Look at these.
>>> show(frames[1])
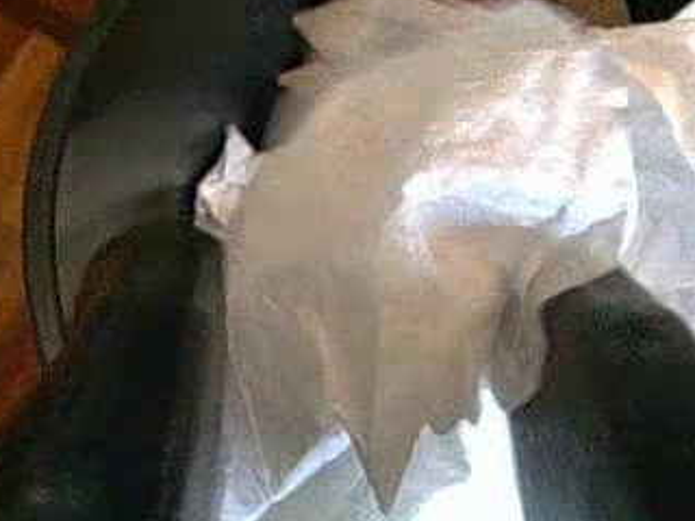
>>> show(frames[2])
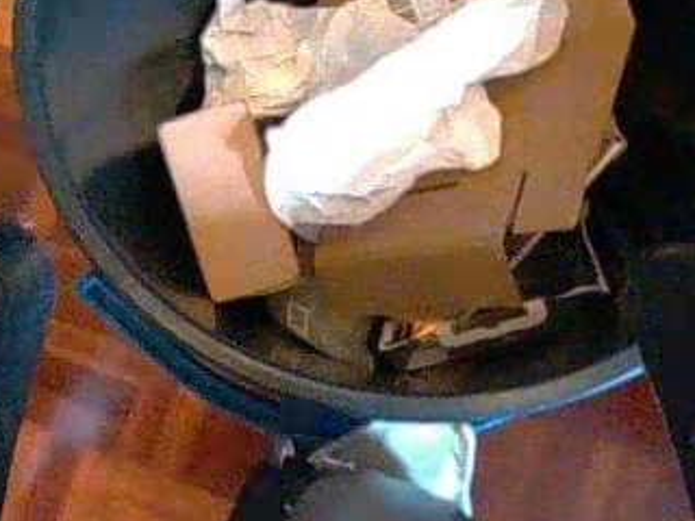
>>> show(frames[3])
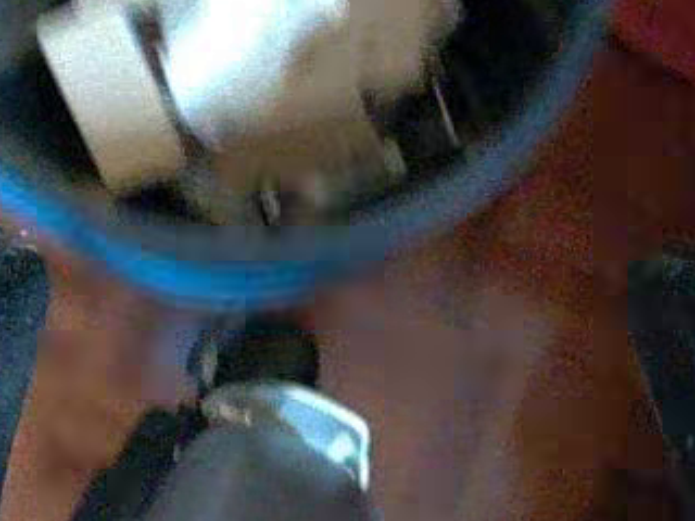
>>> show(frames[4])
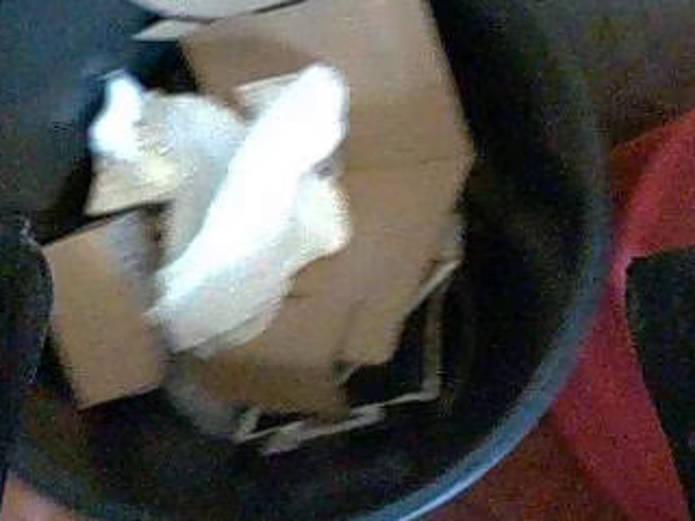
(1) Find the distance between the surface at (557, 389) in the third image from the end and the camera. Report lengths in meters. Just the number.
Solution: 0.290
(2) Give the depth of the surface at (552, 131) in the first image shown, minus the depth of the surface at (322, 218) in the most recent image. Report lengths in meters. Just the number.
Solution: -0.345
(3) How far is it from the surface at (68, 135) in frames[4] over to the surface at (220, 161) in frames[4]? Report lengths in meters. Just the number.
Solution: 0.088
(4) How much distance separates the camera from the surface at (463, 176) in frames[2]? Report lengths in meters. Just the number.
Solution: 0.395
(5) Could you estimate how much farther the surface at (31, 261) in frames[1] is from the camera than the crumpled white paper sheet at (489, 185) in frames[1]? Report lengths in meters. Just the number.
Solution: 0.146
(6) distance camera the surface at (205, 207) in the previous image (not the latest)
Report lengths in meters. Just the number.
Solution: 0.453
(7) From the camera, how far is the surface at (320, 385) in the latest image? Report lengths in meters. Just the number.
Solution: 0.432
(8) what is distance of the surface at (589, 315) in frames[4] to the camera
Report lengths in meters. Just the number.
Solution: 0.356
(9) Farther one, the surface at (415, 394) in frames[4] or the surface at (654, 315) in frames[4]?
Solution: surface at (415, 394) in frames[4]
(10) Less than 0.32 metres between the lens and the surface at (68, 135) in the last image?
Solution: No.
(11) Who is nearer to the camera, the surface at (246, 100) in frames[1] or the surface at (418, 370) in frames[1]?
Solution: surface at (418, 370) in frames[1]
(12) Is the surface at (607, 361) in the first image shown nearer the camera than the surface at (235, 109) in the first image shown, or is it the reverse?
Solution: surface at (607, 361) in the first image shown
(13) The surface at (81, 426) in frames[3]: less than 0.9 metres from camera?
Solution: Yes.
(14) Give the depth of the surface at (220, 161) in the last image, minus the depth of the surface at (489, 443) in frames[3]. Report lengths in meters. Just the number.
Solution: -0.165
